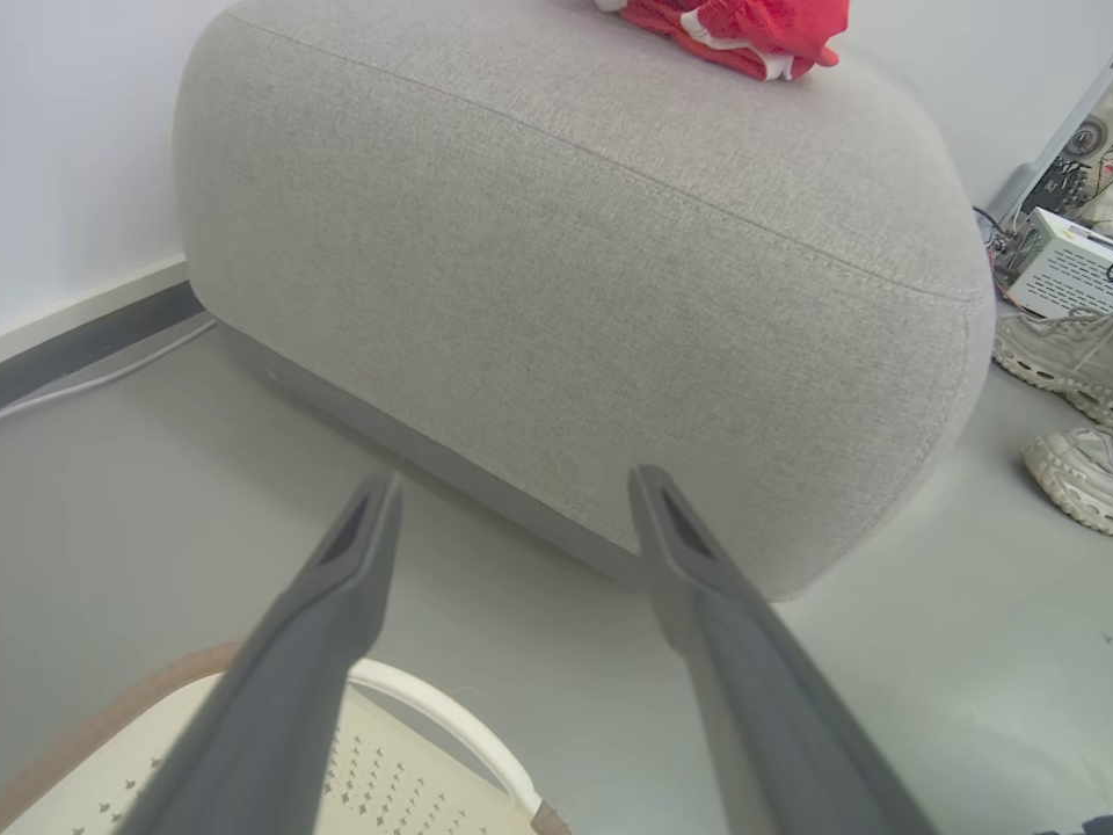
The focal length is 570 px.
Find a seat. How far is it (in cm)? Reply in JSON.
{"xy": [595, 267], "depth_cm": 29.9}
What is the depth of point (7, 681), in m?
0.344
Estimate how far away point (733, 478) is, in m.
0.319
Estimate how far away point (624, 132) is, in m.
0.296
